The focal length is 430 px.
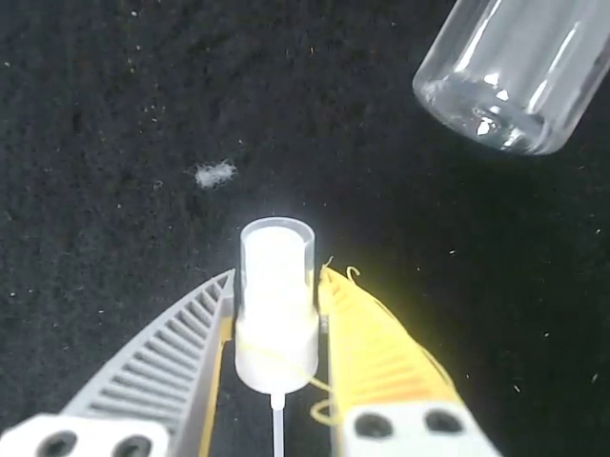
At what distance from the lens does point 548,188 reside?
0.147 meters

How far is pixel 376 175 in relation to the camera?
14.5 cm

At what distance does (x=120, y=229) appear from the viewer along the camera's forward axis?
14.4 centimetres

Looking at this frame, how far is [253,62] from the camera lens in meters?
0.141

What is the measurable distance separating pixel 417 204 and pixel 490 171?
0.026m

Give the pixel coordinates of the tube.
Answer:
(277, 429)

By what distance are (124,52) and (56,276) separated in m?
0.076

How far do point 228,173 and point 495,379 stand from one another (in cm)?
11.6

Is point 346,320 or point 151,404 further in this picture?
point 346,320

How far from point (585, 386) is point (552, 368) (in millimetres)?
14

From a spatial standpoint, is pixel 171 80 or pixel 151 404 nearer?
pixel 151 404

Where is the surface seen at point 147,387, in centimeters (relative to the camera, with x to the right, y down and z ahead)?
(-2.8, 3.2, 8.4)

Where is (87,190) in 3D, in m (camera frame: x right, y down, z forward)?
(-0.067, -0.010, 0.142)

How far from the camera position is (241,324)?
11.7 cm

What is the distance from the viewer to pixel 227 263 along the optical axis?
0.145 m

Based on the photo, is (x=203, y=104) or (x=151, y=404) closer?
(x=151, y=404)

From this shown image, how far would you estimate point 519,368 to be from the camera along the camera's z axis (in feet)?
0.496

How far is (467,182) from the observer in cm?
14.6
